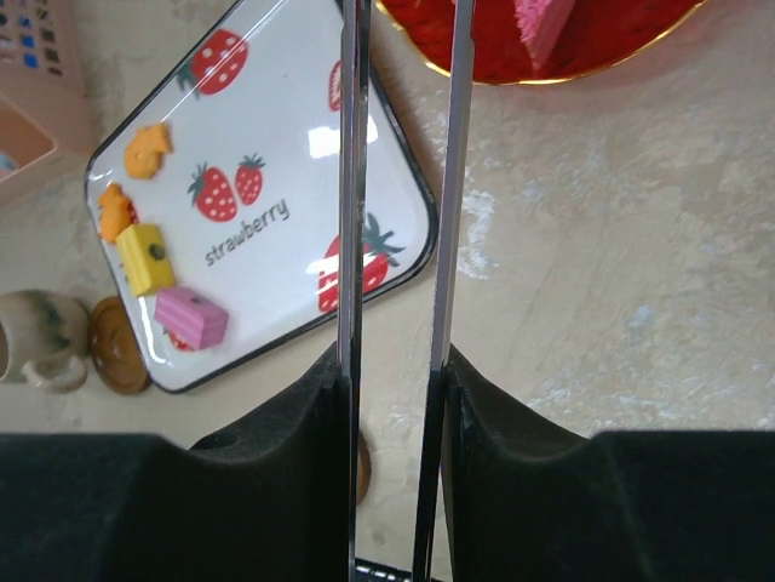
Give the horizontal direction the white strawberry tray seen at 244,199 has to move in to be centred in the image.
Answer:
right
Are the fingers to the right of the pink cake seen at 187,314? (yes/no)
Answer:
yes
In the image, is the white strawberry tray seen at 244,199 down or up with respect to the pink cake?
Answer:
up
Is a 53 cm forward movement of the gripper going to overshoot the white strawberry tray seen at 244,199 with the fingertips? (yes/no)
Answer:
yes
